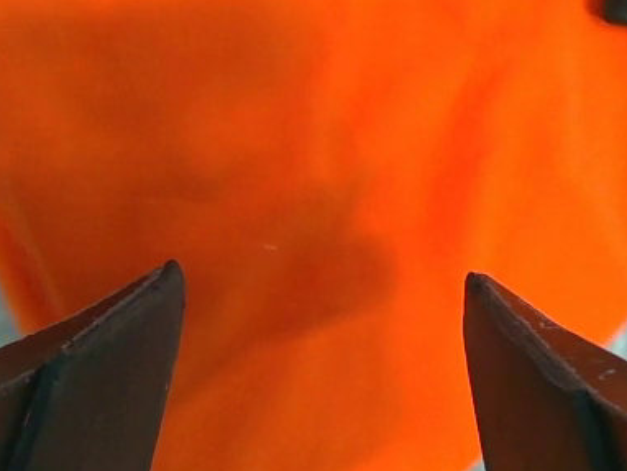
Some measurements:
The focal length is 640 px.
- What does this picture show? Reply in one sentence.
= It shows a close-up of orange cloth lying beneath the two dark fingers of a gripper.
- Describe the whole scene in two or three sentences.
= A bright orange piece of fabric with soft folds fills most of the view. Two dark gripper fingers reach in from the lower left and lower right corners. Small patches of a greyish surface show at the edges, and the image is rather blurry.
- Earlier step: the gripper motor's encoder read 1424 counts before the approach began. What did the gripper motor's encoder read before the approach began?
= The encoder read 1424 counts.
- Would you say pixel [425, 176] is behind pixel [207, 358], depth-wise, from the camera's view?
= yes
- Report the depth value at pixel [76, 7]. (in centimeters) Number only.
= 15.2
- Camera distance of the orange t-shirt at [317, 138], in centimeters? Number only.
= 18.7
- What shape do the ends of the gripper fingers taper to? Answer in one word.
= Pointed
